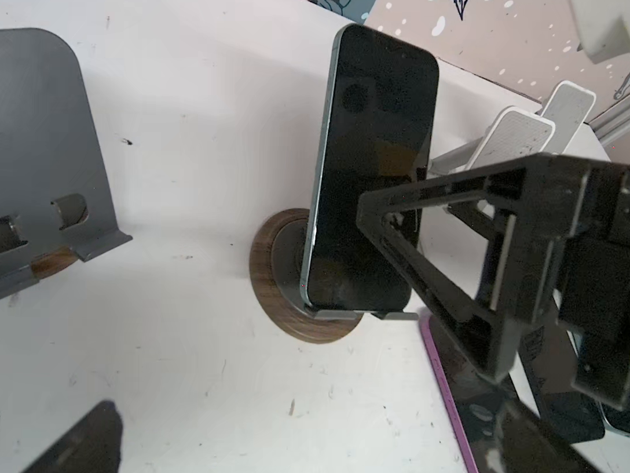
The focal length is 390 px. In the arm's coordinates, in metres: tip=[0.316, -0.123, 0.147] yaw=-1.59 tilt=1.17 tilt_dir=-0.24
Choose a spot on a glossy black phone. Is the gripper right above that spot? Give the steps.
Glossy black phone: pixel (380, 101)
Where the gripper would land: (175, 467)
Error right in the picture ≈ 0.056 m
Error up in the picture ≈ 0.155 m
Picture right, in the arm's axes = (cos(yaw), sin(yaw)) = (cos(-1.59), sin(-1.59)) = (-0.019, -1.000)
Picture up, in the arm's axes = (-sin(yaw), cos(yaw)) = (1.000, -0.019)
Move = error right × picture right + error up × picture up = 0.056 × (-0.019, -1.000) + 0.155 × (1.000, -0.019) = (0.154, -0.059) m
New position = tip + move = (0.316, -0.123) + (0.154, -0.059) = (0.470, -0.182) m
Distance to move = √(0.154² + (-0.059)²) = 0.165 m
Lined up (within 0.02 m)? 0.165 ≥ 0.02, so no
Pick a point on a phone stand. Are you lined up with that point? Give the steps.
Phone stand: pixel (280, 239)
Where the gripper would land: (175, 467)
Error right in the picture ≈ 0.046 m
Error up in the picture ≈ 0.127 m
Picture right, in the arm's axes = (cos(yaw), sin(yaw)) = (cos(-1.59), sin(-1.59)) = (-0.019, -1.000)
Picture up, in the arm's axes = (-sin(yaw), cos(yaw)) = (1.000, -0.019)
Move = error right × picture right + error up × picture up = 0.046 × (-0.019, -1.000) + 0.127 × (1.000, -0.019) = (0.126, -0.048) m
New position = tip + move = (0.316, -0.123) + (0.126, -0.048) = (0.442, -0.171) m
Distance to move = √(0.126² + (-0.048)²) = 0.135 m
Lined up (within 0.02 m)? 0.135 ≥ 0.02, so no
